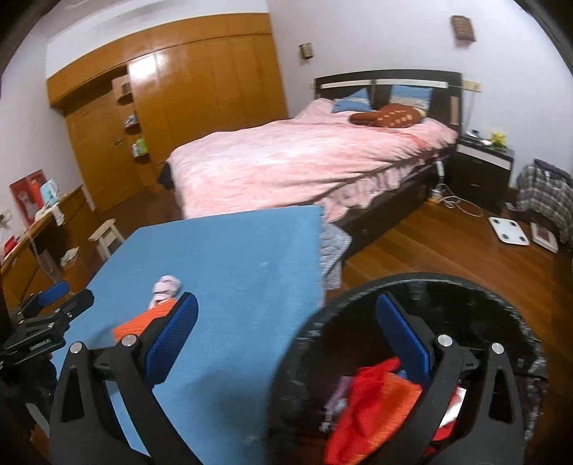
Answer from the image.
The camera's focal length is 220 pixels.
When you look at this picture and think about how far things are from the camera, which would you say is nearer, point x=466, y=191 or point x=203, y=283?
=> point x=203, y=283
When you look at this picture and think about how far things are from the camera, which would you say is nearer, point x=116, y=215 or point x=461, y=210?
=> point x=461, y=210
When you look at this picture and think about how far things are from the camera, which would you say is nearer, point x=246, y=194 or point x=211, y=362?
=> point x=211, y=362
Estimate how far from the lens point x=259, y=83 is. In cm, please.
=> 283.0
